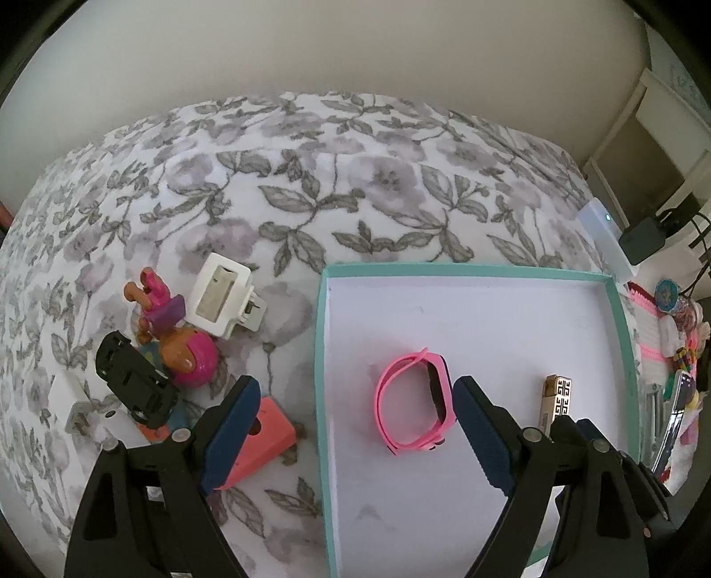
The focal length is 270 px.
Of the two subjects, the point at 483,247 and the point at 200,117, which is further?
the point at 200,117

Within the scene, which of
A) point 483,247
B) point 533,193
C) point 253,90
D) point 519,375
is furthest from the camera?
point 253,90

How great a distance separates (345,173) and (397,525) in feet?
0.945

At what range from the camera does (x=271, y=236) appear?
20.8 cm

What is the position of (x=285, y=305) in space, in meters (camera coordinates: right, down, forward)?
(-0.049, 0.000, 0.190)

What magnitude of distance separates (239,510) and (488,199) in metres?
0.337

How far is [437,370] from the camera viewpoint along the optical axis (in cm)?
15.6

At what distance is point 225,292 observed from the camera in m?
0.166

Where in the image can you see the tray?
(617, 302)

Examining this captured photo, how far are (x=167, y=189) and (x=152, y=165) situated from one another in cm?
8.9

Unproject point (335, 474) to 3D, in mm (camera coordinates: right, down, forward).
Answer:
(-12, 106, 148)

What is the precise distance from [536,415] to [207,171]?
37.3 cm

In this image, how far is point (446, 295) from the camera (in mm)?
196

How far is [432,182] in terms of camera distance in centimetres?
23.4

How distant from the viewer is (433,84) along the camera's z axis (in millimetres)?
299

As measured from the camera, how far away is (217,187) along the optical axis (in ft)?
0.750

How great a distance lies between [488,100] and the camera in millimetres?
304

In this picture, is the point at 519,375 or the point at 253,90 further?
the point at 253,90
